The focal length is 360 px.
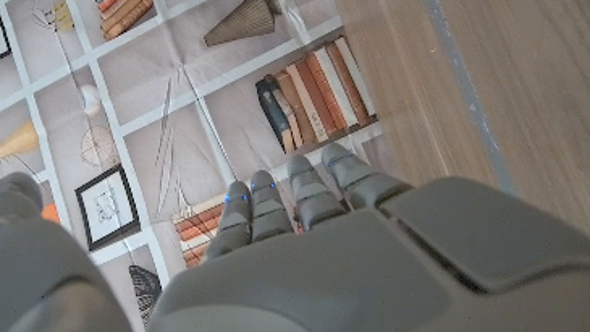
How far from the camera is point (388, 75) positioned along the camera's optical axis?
0.484 m

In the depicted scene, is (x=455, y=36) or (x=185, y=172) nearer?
(x=455, y=36)

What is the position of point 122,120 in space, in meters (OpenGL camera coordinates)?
(-0.306, 0.073, -0.583)

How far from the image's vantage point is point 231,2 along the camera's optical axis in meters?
0.606

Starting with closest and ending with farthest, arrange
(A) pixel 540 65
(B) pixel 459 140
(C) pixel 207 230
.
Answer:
(A) pixel 540 65, (B) pixel 459 140, (C) pixel 207 230

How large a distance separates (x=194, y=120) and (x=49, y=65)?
312mm

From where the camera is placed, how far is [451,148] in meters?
0.392

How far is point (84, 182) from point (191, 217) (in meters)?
0.205

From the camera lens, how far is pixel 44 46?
599 mm

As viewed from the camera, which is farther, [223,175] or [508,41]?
[223,175]

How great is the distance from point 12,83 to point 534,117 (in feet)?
2.539

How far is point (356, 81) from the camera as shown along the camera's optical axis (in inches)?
23.40

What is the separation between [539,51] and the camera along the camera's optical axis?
0.243 metres

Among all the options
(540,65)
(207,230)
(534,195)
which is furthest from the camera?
(207,230)

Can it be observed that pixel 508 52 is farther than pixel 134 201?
No

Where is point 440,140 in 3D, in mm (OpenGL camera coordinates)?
(142, 26, -408)

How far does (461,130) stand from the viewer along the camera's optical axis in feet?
1.179

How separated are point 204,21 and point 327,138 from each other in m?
0.281

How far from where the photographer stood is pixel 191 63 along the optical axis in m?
0.594

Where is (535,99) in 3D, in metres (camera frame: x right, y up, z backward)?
(0.145, 0.039, -0.261)

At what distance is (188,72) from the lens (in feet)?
1.942

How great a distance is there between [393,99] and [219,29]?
0.306 meters

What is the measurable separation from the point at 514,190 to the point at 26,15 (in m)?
0.801
